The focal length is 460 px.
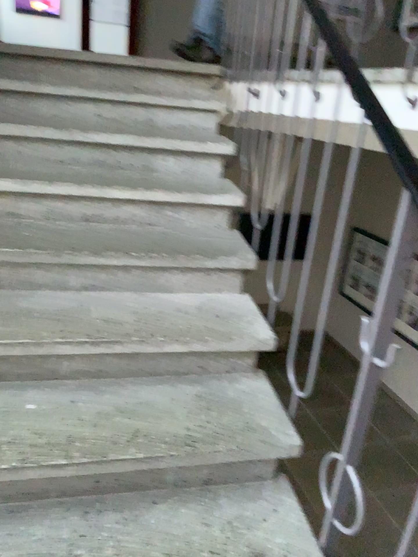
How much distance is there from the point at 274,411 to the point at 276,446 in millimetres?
130

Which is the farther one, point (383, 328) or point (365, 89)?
point (365, 89)

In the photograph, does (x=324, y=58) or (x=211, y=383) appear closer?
(x=211, y=383)

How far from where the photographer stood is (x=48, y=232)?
5.48ft

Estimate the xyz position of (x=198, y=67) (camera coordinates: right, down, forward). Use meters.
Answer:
(-0.05, -1.11, 2.52)

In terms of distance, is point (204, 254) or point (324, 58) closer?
point (204, 254)

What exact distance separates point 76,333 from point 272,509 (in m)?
0.74

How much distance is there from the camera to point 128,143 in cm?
203

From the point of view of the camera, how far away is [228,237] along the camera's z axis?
1.83 metres

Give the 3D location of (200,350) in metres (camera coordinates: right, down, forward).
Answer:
(-0.02, 0.24, 1.42)

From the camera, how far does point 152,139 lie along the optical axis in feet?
6.83

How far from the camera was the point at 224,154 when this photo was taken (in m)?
2.19

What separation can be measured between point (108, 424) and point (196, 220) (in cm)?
94

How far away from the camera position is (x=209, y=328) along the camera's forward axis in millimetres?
1484

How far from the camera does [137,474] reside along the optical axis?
125cm

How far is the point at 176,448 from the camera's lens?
3.95 ft

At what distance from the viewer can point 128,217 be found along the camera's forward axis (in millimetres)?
1839

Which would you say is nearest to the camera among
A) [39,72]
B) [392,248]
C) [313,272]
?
[392,248]

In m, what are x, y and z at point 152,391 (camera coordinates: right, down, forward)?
(-0.17, 0.36, 1.41)

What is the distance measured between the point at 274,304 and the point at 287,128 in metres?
1.50

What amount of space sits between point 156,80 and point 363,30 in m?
1.09

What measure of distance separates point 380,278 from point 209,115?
66.0 inches

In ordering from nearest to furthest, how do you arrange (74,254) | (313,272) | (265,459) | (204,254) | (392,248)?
1. (392,248)
2. (265,459)
3. (313,272)
4. (74,254)
5. (204,254)
